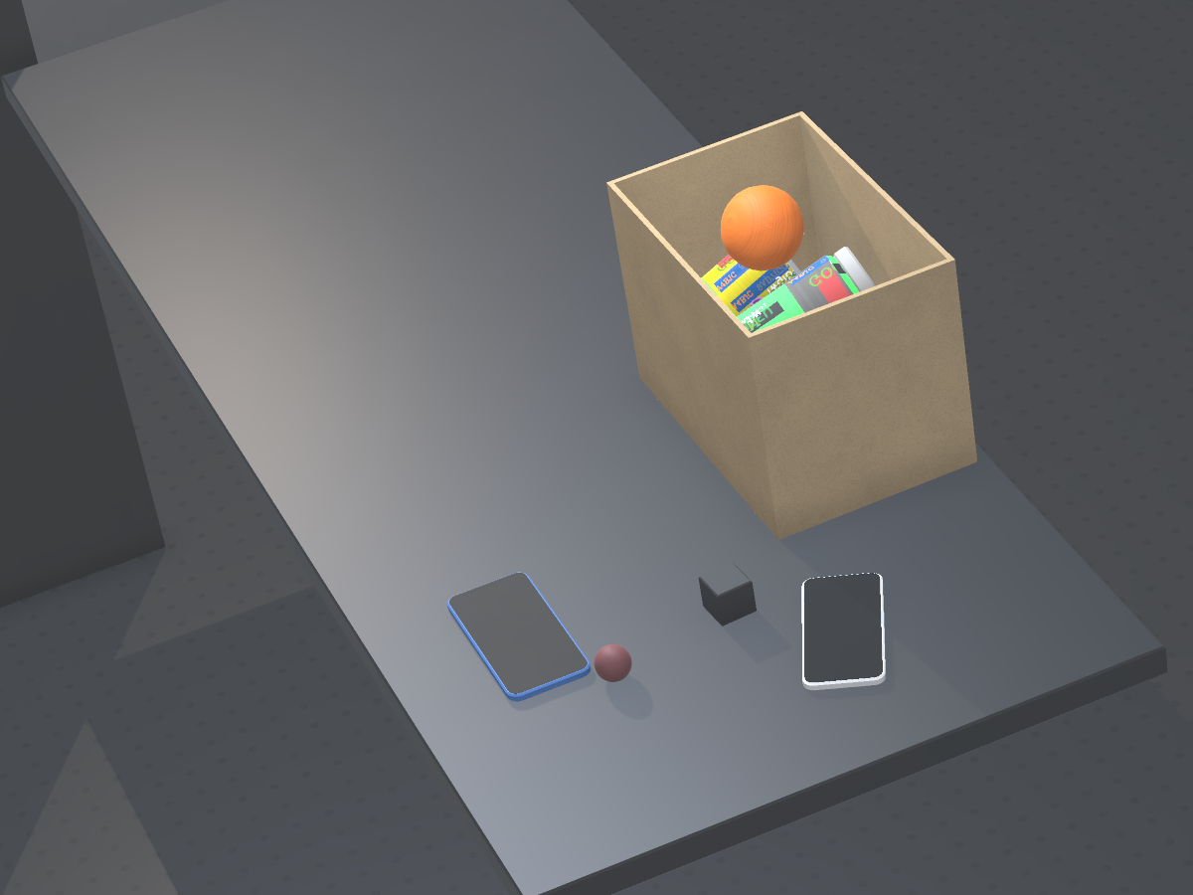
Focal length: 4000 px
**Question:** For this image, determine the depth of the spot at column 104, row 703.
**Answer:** About 4.6m.

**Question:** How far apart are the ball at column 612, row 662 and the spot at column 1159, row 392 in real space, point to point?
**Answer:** Roughly 1.6m in a straight line.

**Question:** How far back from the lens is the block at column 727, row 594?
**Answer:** 3.4m.

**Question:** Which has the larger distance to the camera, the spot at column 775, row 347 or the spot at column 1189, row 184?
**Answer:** The spot at column 1189, row 184 is farther.

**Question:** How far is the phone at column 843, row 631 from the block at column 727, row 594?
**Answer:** Straight line: 0.1m.

